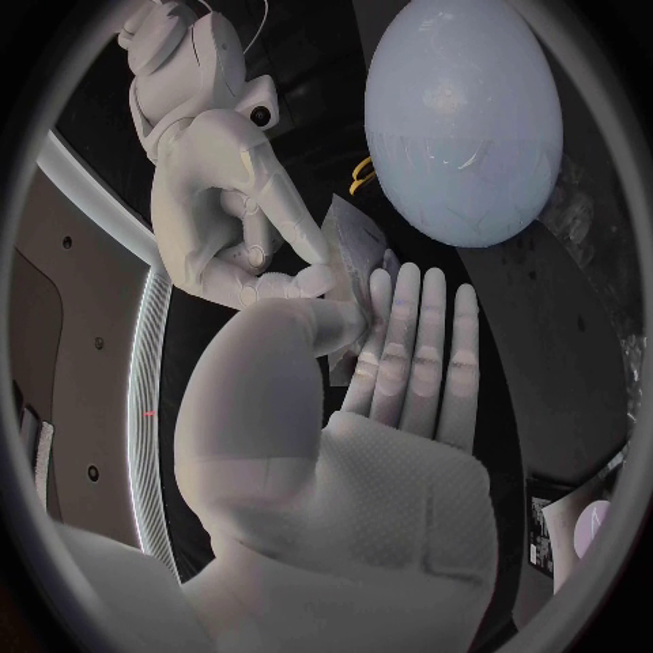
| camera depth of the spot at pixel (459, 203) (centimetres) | 9 |
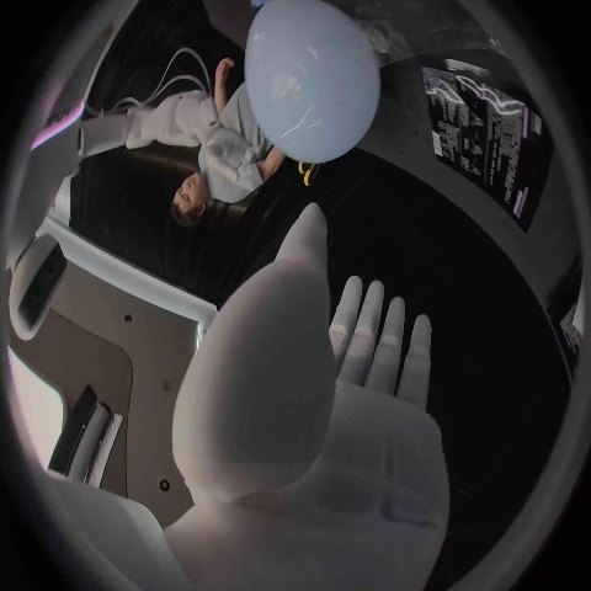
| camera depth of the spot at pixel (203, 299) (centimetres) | 179 |
